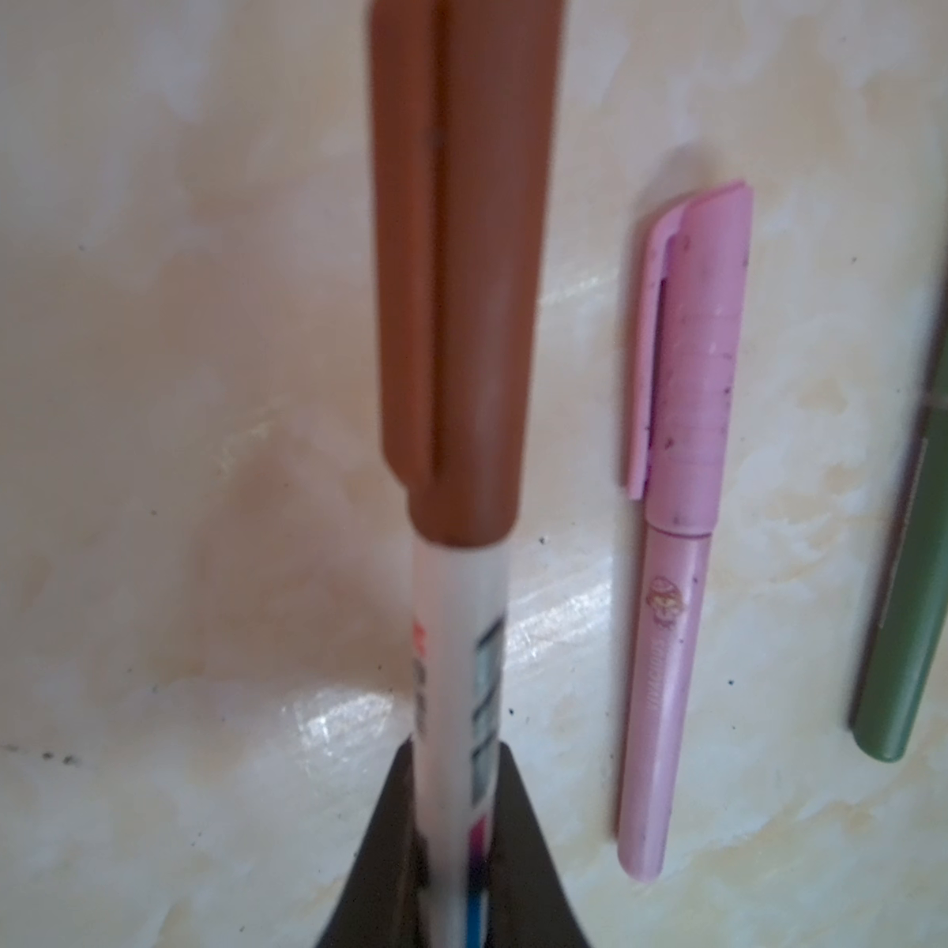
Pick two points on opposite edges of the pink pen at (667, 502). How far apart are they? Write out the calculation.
Real size: about 13.5 cm
Endpoints: (624, 868), (704, 193)
Size in the image = sqrt((704 - 624)^2 + (868 - 193)^2) = 680 px
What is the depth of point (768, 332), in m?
0.11
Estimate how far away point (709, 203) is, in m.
0.09
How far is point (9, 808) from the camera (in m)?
0.10
